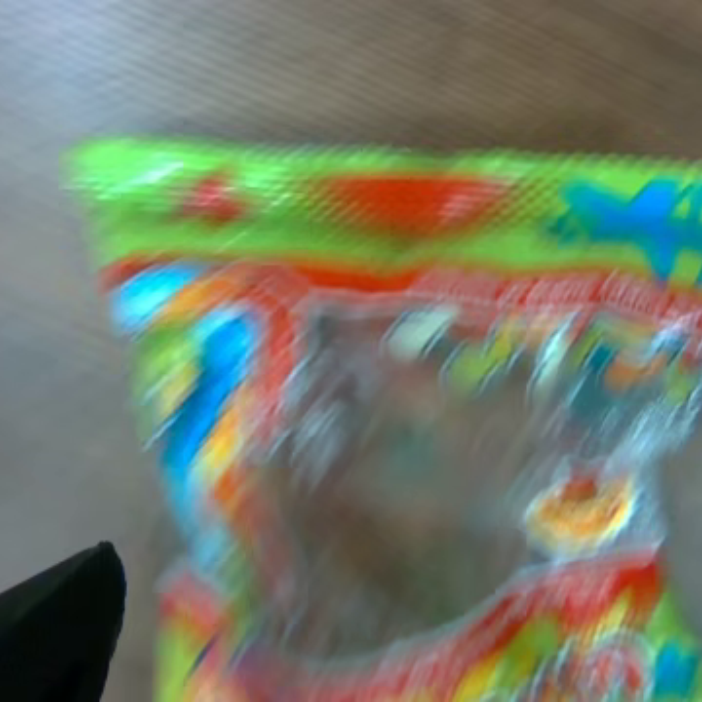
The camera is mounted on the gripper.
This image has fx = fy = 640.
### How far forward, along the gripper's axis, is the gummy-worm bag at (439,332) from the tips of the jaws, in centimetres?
6.2cm

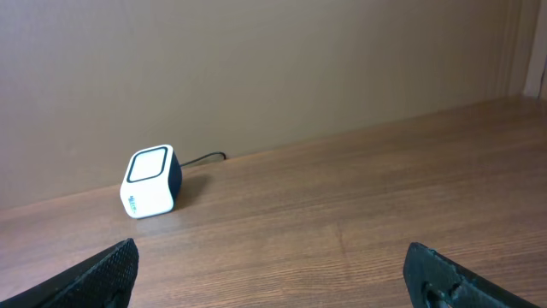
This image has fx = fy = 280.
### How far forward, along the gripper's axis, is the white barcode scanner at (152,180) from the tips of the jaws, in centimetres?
34.6cm

